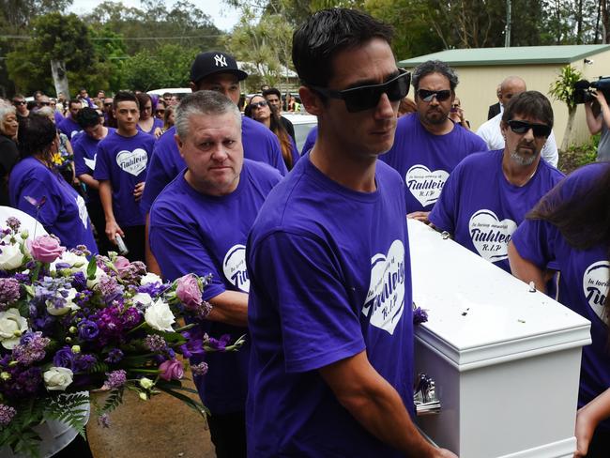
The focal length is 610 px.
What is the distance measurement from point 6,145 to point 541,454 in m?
4.43

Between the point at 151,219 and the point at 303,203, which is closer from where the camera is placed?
the point at 303,203

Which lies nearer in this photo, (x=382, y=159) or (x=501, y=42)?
(x=382, y=159)

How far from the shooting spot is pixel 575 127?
16422 millimetres

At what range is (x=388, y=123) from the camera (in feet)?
4.62

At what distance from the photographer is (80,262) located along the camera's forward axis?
1853 millimetres

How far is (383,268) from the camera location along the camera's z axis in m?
1.47

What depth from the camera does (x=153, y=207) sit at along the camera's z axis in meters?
2.37

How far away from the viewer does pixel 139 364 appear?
174 cm

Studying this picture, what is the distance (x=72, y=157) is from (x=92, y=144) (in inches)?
19.3

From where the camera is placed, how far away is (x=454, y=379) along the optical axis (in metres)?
1.54

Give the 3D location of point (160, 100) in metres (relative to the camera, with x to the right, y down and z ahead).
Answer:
(-2.88, -2.56, 12.12)

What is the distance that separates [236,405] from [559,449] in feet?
4.07

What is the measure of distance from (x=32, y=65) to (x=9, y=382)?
46417mm

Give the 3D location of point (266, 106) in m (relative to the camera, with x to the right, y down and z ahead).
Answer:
(-0.37, -1.20, 5.92)

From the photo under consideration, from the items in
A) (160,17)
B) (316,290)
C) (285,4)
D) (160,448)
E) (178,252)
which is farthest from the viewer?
(160,17)

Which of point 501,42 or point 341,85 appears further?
point 501,42

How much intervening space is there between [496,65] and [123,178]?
46.7 ft

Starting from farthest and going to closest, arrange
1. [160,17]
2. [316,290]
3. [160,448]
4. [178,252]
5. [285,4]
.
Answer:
[160,17] > [285,4] > [160,448] > [178,252] > [316,290]

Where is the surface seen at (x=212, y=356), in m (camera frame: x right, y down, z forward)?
(-0.37, 0.51, 2.41)

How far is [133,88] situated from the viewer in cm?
4747

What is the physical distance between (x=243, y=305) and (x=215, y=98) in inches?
35.2

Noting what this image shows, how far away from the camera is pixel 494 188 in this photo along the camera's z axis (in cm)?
291
